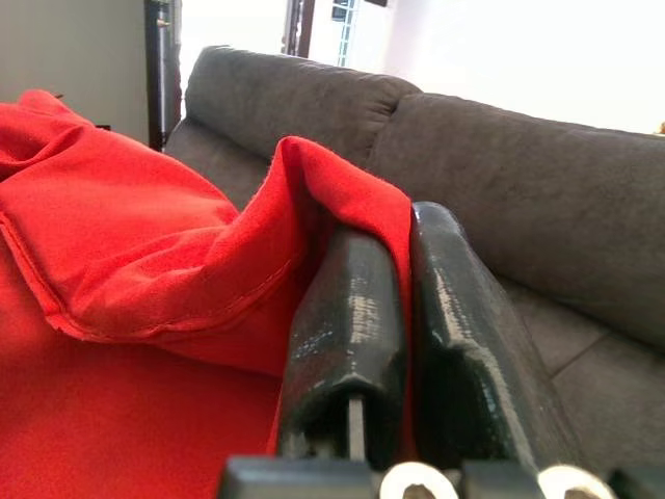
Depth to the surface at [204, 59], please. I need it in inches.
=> 41.4
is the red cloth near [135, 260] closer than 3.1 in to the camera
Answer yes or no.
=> No.
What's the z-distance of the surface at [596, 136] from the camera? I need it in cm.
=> 45.3
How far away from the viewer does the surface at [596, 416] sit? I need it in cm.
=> 43.3
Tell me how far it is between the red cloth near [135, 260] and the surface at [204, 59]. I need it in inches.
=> 43.1
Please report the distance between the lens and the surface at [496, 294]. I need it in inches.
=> 2.5
